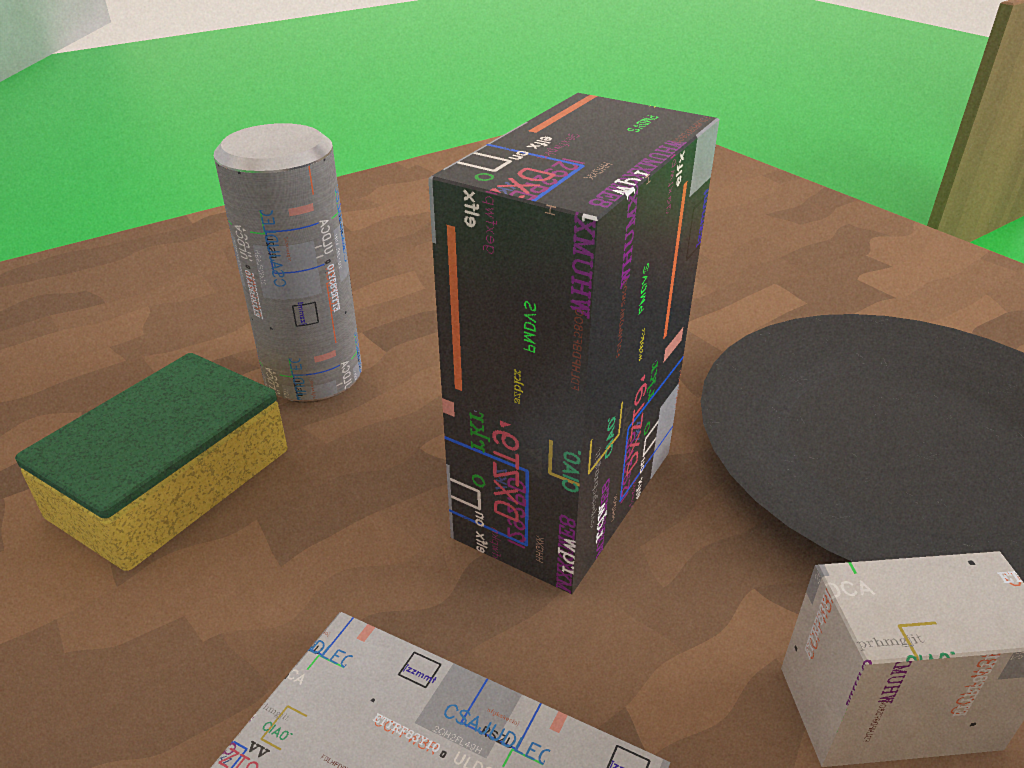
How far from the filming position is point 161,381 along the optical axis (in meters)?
0.386

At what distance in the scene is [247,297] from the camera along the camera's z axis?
40.4 centimetres

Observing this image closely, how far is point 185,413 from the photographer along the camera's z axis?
367 mm

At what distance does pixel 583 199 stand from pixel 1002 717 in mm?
215

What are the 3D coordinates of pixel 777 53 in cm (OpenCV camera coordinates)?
(126.5, -157.4, 389.9)

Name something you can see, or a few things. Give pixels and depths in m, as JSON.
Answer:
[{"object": "sponge", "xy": [154, 457], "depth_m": 0.343}, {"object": "plate", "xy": [876, 434], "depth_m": 0.408}]

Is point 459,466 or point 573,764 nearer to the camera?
point 573,764

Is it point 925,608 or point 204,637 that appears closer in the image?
point 925,608

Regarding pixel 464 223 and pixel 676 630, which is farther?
pixel 676 630

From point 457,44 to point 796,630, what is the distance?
4145 millimetres

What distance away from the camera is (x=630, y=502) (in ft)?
1.204

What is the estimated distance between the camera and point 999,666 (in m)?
0.247

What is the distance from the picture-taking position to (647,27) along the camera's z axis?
169.48 inches

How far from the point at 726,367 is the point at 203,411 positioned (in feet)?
0.862

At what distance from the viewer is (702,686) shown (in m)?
0.299

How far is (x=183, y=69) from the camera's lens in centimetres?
367.4

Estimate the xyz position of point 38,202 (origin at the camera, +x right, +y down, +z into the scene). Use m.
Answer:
(-1.458, -0.559, 2.521)
